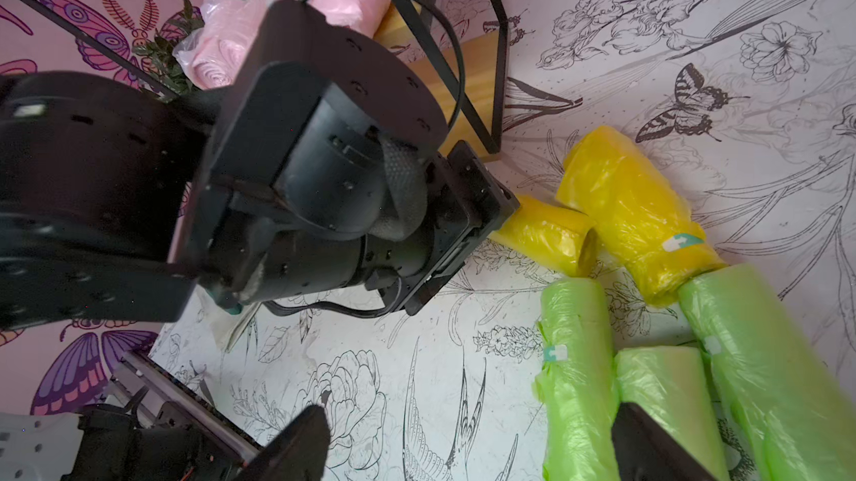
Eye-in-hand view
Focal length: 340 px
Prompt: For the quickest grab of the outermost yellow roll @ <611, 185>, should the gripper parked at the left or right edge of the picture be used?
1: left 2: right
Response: 2: right

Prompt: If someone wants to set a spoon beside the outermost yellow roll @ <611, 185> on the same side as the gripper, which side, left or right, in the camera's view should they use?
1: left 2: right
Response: 1: left

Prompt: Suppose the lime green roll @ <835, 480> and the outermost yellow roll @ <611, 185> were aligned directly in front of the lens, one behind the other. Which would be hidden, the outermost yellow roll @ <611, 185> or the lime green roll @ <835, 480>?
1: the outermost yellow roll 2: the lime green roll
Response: 1: the outermost yellow roll

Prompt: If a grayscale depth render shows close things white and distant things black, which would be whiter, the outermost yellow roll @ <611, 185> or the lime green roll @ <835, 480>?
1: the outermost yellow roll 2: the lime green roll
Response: 2: the lime green roll

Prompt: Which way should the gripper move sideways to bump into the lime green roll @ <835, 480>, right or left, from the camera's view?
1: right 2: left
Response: 1: right

